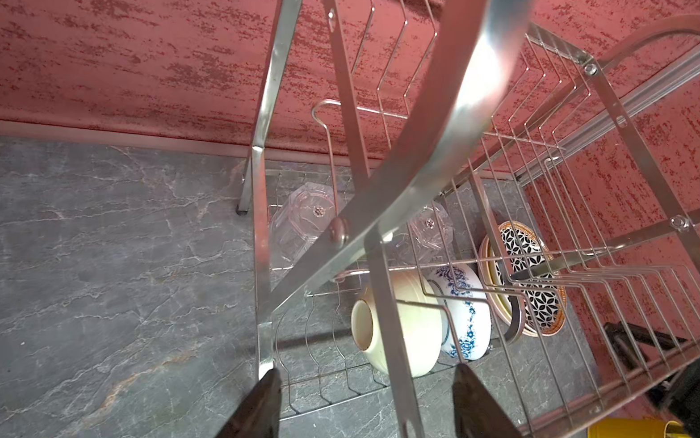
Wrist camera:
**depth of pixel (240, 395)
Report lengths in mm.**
about 352 millimetres

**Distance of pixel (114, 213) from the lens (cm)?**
about 37.4 centimetres

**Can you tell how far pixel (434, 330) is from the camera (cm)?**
about 30.7 centimetres

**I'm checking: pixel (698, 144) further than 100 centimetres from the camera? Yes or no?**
no

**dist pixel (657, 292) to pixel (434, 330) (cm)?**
about 57.8 centimetres

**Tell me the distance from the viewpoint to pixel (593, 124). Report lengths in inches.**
about 25.0 inches

